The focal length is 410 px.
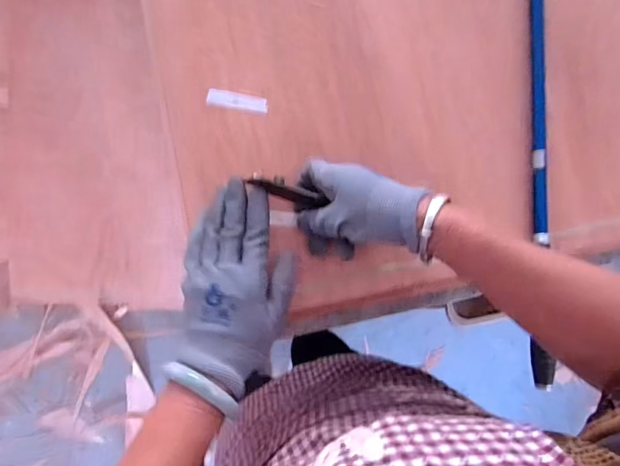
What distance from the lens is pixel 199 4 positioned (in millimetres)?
387

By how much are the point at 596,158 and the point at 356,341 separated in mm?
921

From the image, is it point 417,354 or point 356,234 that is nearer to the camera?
point 356,234

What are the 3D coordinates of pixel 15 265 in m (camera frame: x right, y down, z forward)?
(-0.770, 0.084, 1.079)

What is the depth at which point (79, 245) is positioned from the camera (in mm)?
1106

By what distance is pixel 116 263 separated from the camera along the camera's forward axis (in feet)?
3.614

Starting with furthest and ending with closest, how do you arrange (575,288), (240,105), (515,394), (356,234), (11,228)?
(515,394) > (11,228) > (240,105) > (356,234) > (575,288)

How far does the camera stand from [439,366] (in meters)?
1.287

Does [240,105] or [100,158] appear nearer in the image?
[240,105]

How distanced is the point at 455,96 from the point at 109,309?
102.2 cm

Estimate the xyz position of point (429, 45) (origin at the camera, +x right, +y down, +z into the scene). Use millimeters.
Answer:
(123, -192, 423)

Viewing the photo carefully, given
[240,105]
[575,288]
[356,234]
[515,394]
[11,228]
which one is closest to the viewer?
[575,288]

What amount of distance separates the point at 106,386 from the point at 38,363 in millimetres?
183

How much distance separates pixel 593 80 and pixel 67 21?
1.183m

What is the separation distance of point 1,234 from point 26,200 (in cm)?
10.5

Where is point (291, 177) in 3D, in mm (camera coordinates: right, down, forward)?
(-18, -54, 403)

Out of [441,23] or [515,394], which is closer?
[441,23]

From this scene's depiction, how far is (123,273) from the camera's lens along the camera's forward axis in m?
1.114

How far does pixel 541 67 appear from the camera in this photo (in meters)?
0.443

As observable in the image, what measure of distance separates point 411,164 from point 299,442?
0.920 ft

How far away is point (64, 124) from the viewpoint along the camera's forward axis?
1071mm

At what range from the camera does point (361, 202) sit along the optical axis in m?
0.330

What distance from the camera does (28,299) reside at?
3.602ft
